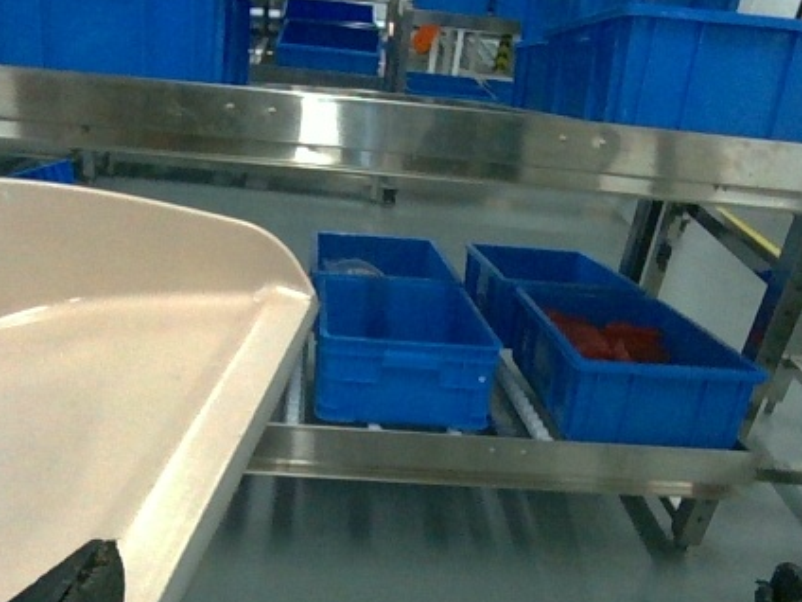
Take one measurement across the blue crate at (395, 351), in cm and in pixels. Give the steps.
Real span ≈ 32.4 cm
Endpoints: (316, 347), (497, 358)
Span in the image = √((497 - 316)² + (358 - 347)²) = 181 px
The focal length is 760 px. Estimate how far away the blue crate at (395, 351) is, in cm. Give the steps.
Depth = focal length × real span / span in the image = 760 × 32.4 / 181 = 136.0 cm
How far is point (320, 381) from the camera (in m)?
1.37
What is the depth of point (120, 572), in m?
0.10
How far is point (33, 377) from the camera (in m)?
0.28
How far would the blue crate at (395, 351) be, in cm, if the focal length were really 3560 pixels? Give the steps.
Depth = focal length × real span / span in the image = 3560 × 32.4 / 181 = 637.3 cm
